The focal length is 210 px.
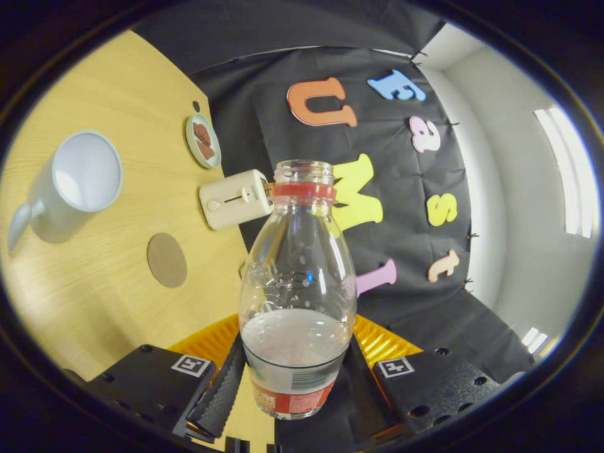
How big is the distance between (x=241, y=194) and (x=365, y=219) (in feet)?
2.115

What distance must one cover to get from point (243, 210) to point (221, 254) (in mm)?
148

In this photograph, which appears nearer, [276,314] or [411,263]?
[276,314]

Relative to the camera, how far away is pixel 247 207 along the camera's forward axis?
0.456 m

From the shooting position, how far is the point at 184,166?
42.5 centimetres

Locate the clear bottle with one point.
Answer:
(297,296)

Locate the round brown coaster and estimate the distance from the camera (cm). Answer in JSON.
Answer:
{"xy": [167, 260], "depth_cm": 27.1}

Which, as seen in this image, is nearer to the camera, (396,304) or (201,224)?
(201,224)

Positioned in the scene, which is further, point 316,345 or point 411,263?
point 411,263

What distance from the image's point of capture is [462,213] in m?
1.049

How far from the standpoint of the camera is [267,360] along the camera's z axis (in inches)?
3.09

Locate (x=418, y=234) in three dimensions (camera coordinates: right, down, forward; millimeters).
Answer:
(635, 43, 997)

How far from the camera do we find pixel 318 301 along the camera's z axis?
8.1cm

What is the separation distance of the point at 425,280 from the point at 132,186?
1.373m

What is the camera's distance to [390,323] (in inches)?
40.51

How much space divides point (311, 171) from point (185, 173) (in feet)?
1.473

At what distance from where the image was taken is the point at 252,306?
8.5 cm

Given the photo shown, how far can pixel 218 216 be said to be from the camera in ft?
1.484

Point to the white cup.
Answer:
(75, 182)

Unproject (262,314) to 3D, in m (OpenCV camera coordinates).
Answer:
(-0.017, 0.044, 0.082)
